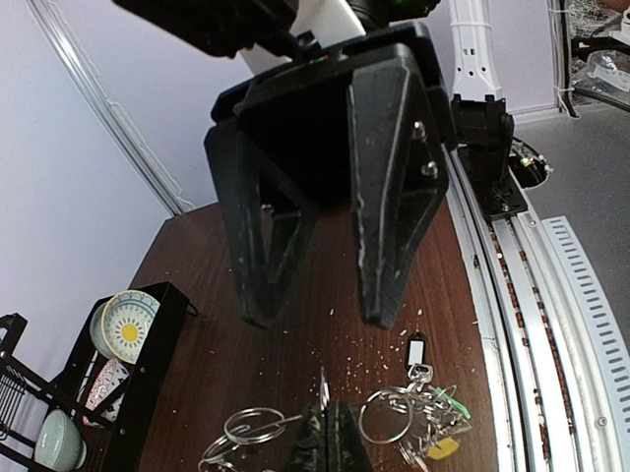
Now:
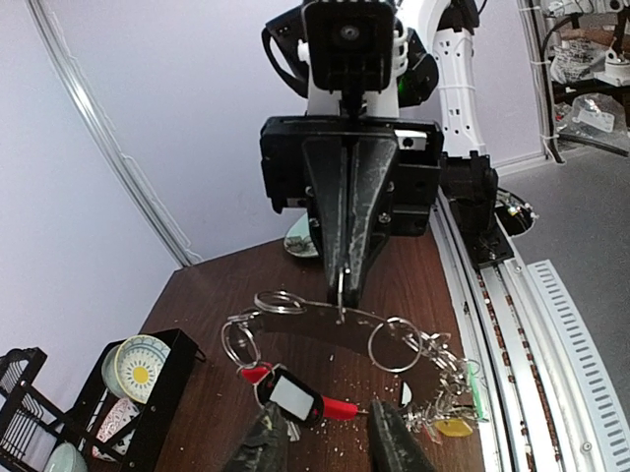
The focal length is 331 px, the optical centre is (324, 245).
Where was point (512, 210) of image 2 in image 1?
[525, 161]
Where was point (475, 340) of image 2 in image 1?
[486, 297]
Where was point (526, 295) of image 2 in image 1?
[540, 252]
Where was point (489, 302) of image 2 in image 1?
[502, 257]
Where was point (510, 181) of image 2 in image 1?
[524, 131]
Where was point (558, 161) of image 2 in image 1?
[572, 115]
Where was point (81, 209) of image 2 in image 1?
[65, 161]
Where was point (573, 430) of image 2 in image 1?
[588, 402]
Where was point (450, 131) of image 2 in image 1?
[464, 72]
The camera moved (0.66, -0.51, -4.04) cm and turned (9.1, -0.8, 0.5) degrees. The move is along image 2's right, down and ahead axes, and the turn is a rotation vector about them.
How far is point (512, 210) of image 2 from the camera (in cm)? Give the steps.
Same point in image 1: (525, 161)
Lens distortion: too large to triangulate
Estimated depth: about 53.2 cm
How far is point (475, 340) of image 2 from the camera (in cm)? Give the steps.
Same point in image 1: (486, 297)
Lens distortion: too large to triangulate
Estimated depth: about 38.2 cm
